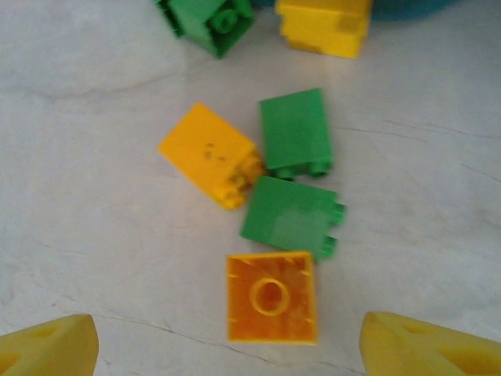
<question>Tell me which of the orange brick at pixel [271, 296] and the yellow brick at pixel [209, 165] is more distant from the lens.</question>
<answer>The yellow brick</answer>
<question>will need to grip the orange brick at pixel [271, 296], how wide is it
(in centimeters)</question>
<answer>3.2 centimeters</answer>
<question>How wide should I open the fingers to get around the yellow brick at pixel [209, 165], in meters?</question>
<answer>0.032 meters</answer>
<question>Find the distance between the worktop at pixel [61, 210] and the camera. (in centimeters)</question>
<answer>21.3 centimeters</answer>
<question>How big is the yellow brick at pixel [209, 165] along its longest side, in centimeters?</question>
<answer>4.7 centimeters</answer>
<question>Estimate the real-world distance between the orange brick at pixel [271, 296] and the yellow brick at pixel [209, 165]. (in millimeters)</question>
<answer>63 millimeters</answer>
